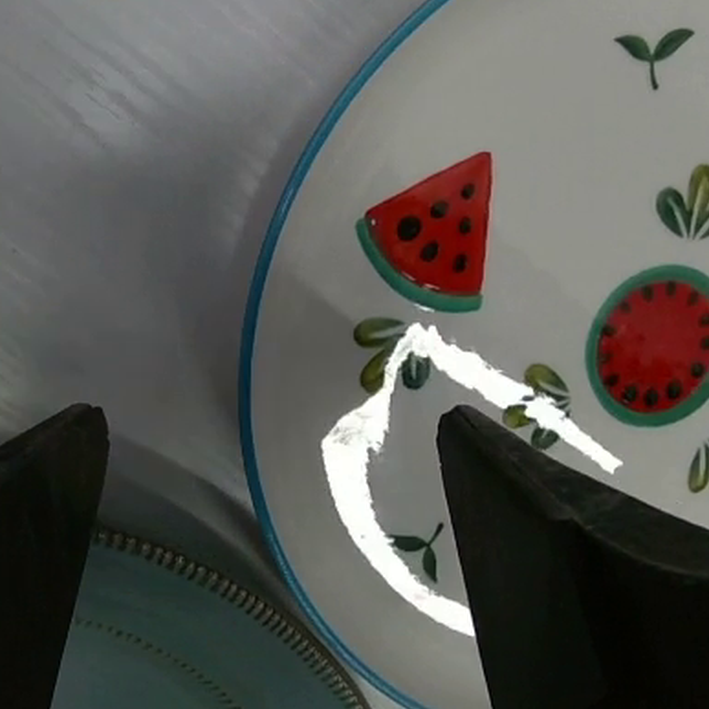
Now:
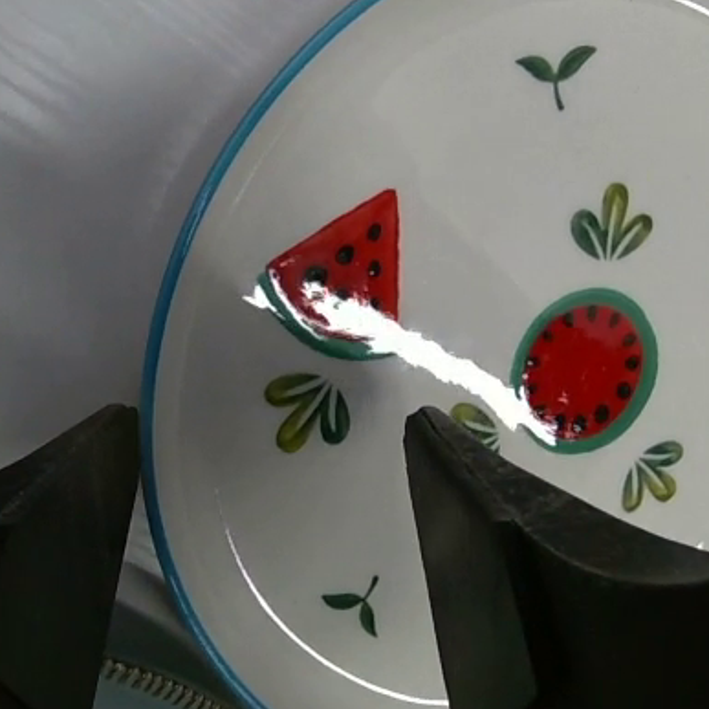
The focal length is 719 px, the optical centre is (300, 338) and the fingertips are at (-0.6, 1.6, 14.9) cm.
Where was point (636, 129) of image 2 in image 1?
out of view
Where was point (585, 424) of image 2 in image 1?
[656, 398]
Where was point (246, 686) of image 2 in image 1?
[323, 618]
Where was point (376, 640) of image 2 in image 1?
[436, 584]
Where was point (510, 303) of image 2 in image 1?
[591, 272]
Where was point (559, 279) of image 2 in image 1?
[641, 253]
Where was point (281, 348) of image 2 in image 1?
[372, 292]
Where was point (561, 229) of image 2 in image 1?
[647, 205]
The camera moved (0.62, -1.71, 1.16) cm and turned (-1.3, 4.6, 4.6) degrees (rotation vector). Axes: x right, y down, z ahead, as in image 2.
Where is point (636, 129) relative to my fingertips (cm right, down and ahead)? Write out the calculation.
Match in image 1: out of view, so can't triangulate
Estimated depth ≈ 16.6 cm
Right of the camera = (x − centre x) × depth ÷ focal length = (636 − 300) × 16.6 ÷ 719 = 7.8 cm
Down from the camera = (y − centre y) × depth ÷ focal length = (129 − 338) × 16.6 ÷ 719 = -4.8 cm
From the fingertips = (right, down, depth) − fingertips = (7.8, -4.8, 16.6) − (-0.6, 1.6, 14.9) = (8.4, -6.4, 1.7) cm
Between the fingers? no
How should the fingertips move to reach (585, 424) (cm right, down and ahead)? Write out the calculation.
Match in image 1: (656, 398)
Lens distortion: small
Without the rotation = (656, 398) rotated by (1.3, -4.6, -4.6) degrees = (589, 354)
Parallax in y = 354 − 424 = -70 px
Pixels from centre = 354 − 338 = 16 px
Depth = (focal length × move down − pixels from centre × move ahead) ÷ parallax = (719 × (-1.71) − 16 × 1.16) ÷ (-70) = (-1229.49 − 18.56) ÷ (-70) = -1248.05 ÷ (-70) = 17.8 cm
Right of the camera = (x − centre x) × depth ÷ focal length = (585 − 300) × 17.8 ÷ 719 = 7.1 cm
Down from the camera = (y − centre y) × depth ÷ focal length = (424 − 338) × 17.8 ÷ 719 = 2.1 cm
From the fingertips = (right, down, depth) − fingertips = (7.1, 2.1, 17.8) − (-0.6, 1.6, 14.9) = (7.7, 0.5, 2.9) cm
Between the fingers? no
